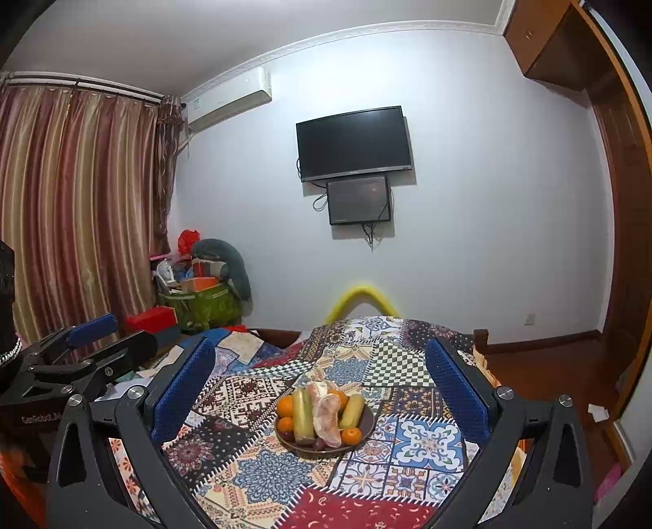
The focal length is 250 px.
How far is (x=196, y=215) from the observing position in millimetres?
2044

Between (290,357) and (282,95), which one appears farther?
(282,95)

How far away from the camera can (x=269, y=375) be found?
0.665 metres

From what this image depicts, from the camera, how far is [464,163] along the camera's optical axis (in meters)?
1.287

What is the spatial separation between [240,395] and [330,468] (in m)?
0.302

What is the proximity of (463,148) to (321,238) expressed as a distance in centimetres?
113.9

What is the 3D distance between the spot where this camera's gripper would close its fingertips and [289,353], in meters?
0.751

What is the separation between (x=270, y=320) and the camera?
1967 mm

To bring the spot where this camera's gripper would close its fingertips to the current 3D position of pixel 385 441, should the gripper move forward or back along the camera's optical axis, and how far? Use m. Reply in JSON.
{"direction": "forward", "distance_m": 0.239}

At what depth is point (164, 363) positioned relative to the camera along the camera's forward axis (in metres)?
0.958

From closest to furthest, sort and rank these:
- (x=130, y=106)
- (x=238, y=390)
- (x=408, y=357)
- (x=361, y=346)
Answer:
(x=238, y=390) → (x=408, y=357) → (x=361, y=346) → (x=130, y=106)

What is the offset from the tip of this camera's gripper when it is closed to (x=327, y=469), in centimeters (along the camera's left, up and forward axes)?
(-1.3, -28.5, 18.3)

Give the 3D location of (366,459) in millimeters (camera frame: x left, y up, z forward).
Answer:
(-79, -313, 325)

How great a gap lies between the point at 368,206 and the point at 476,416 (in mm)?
1507

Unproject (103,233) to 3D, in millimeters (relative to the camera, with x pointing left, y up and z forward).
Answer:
(1645, 276, 1392)

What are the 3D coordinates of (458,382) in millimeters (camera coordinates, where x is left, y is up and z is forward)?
(-55, -44, 81)

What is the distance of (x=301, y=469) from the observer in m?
0.320

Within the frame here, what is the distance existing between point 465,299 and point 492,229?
0.492m

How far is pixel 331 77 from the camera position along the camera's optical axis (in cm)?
143.9

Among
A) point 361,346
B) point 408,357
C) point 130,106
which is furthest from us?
point 130,106

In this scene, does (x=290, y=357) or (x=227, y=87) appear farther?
(x=227, y=87)

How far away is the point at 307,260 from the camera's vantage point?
5.794 feet

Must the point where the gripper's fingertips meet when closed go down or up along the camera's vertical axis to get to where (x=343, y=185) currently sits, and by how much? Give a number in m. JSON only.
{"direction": "up", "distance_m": 0.564}

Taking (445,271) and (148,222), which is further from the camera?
(148,222)

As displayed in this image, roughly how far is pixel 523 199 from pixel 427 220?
0.715m

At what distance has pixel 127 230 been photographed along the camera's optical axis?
153.0 cm

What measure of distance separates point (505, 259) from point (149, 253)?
2.691 meters
